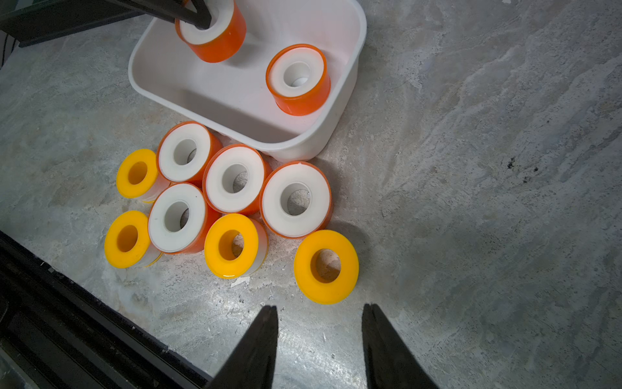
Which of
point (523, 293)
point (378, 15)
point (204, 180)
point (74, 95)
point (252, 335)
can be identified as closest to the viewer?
point (252, 335)

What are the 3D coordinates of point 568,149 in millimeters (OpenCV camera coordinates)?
(230, -36, 198)

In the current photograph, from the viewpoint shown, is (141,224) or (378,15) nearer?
(141,224)

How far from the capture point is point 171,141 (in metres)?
0.257

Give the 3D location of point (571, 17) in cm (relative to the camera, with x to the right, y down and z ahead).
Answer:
(26.8, -17.0, 22.7)

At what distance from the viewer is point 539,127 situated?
0.675 ft

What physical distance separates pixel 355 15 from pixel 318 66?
0.177 ft

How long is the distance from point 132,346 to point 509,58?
492 millimetres

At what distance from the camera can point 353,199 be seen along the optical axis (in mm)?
222

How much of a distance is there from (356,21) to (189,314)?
0.314 metres

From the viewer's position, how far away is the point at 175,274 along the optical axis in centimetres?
24.0

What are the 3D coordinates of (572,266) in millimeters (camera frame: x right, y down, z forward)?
(212, 57, 179)

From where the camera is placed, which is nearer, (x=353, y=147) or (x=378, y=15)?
(x=353, y=147)

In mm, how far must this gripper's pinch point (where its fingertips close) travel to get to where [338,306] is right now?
119

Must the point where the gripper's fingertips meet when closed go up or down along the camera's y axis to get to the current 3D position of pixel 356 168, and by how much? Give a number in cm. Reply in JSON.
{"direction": "up", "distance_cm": 7.4}

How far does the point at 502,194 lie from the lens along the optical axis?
0.198 meters

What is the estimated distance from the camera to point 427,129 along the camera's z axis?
224 mm

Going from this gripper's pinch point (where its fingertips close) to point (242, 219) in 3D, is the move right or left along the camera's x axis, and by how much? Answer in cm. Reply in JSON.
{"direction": "left", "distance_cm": 7.1}

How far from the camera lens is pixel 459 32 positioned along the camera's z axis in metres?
0.244

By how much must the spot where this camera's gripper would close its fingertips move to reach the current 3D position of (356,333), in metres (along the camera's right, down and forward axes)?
(0.037, 0.067, 0.101)

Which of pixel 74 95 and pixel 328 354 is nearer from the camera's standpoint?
pixel 328 354

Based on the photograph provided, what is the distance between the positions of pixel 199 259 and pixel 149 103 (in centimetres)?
22.7

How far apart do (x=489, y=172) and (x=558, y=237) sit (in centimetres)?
7.1

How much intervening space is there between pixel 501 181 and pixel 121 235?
0.391m

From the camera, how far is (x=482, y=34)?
9.38 inches

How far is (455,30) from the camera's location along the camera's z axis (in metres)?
0.246

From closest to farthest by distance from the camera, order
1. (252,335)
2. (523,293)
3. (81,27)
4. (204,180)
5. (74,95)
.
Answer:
(252,335) → (523,293) → (204,180) → (74,95) → (81,27)
